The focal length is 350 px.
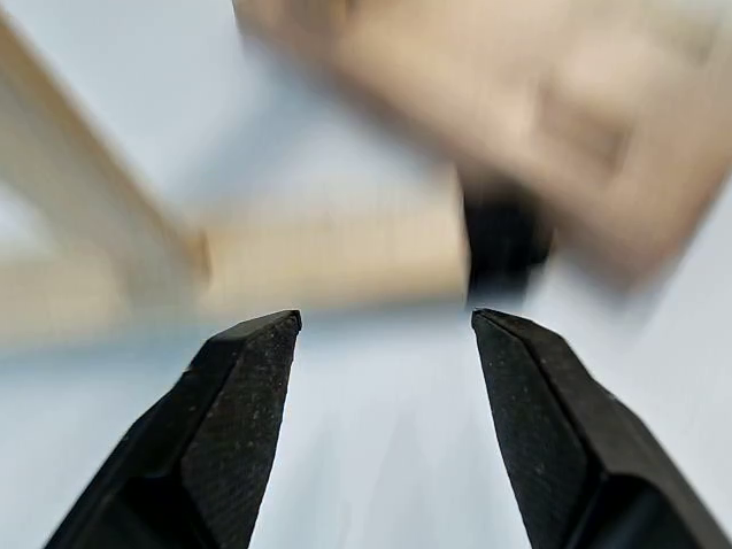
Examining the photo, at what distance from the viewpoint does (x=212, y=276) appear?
0.442 feet

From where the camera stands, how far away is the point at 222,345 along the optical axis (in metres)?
0.070

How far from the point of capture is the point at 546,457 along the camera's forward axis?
0.192ft

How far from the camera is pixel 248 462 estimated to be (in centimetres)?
6.7

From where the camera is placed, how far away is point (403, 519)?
106mm

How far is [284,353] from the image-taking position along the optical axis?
8.9cm

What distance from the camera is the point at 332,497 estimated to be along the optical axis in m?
0.111

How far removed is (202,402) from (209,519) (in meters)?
0.018

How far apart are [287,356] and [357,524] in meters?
0.062

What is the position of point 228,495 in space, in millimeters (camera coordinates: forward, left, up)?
(59, 24, -39)

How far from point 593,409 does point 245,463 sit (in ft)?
0.206

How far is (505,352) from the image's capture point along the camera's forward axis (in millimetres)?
76

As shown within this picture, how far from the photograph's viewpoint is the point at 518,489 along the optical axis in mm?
68

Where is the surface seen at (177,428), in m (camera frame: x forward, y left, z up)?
(0.054, 0.030, -0.024)

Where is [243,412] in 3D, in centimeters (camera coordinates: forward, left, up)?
(6.6, 2.4, -2.7)
